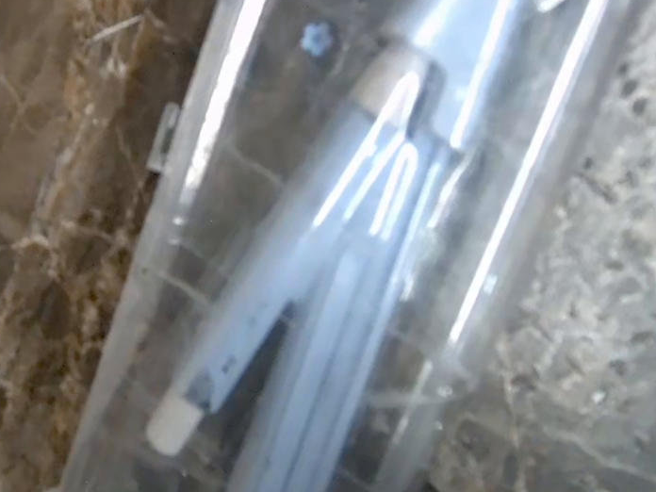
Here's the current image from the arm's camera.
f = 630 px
Is the separation between point (314, 425) and the camera under 10 cm?
Options: Yes | No
Yes
i need the depth for point (486, 354)
Options: 18.1 cm | 10.3 cm | 31.7 cm
10.3 cm
How far back from the lens is point (79, 322)?
Options: 9.4 cm | 4.7 cm | 2.3 cm | 1.1 cm
9.4 cm
How far does point (551, 262) lie from the point of view of this shot?
Options: 23.0 cm | 15.2 cm | 6.7 cm | 10.1 cm
10.1 cm
